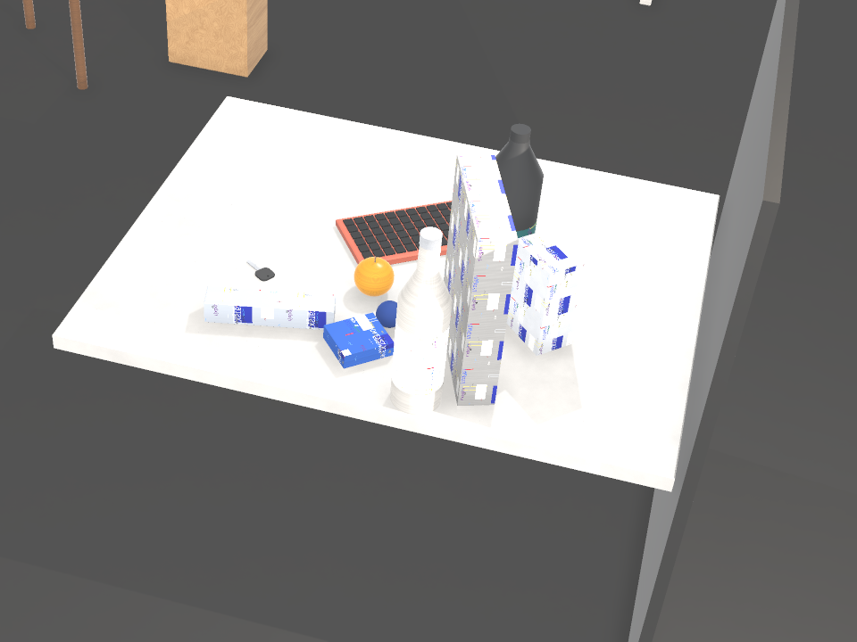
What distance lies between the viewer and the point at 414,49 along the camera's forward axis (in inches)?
161.55

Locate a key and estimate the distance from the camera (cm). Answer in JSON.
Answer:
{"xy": [262, 272], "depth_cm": 223.2}

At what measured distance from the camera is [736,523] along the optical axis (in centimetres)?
273.7

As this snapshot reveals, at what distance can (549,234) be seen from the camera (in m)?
2.101

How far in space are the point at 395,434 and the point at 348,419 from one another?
0.106 metres

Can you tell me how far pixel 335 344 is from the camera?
2.082 m

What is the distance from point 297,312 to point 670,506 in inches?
25.34

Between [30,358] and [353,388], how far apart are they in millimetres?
1169

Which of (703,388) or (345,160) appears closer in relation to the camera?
(703,388)

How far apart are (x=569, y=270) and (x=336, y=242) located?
1.496ft

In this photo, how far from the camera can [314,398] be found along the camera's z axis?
2030 millimetres

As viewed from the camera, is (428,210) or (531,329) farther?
(428,210)

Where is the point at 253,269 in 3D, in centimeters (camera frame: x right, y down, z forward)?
(-28.5, -8.3, 224.1)

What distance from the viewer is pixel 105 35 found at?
4.030 meters

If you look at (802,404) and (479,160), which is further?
(802,404)

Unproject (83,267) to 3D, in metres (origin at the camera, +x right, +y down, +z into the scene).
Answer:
(-0.800, -0.125, 3.201)

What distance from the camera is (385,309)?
2128 millimetres

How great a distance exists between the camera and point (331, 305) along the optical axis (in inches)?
83.74

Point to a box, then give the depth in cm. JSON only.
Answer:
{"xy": [545, 292], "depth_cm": 205.2}
